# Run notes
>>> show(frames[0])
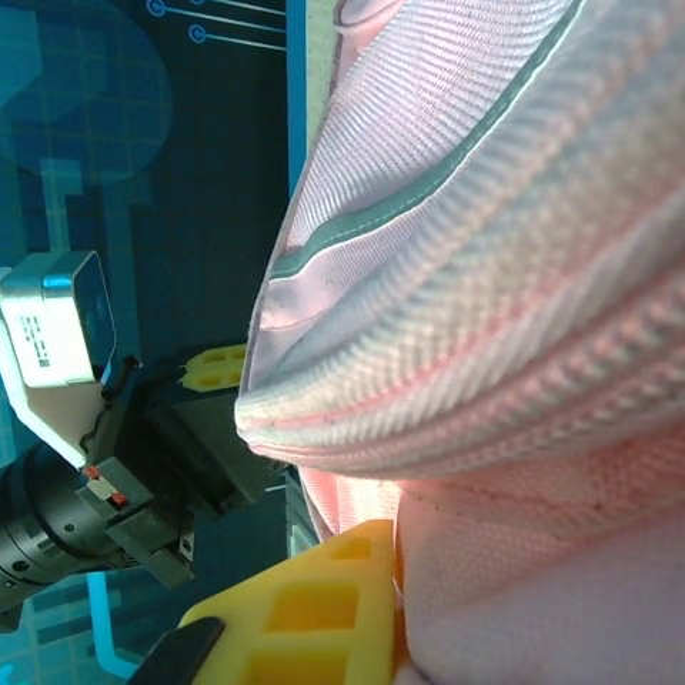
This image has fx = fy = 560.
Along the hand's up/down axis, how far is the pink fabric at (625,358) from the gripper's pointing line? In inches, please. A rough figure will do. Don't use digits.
two inches up

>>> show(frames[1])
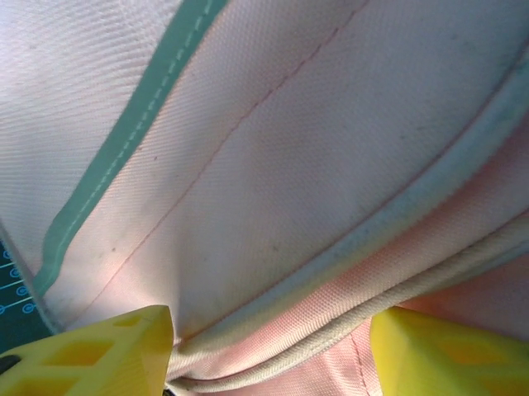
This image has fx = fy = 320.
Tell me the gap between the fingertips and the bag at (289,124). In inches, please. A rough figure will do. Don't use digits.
two inches

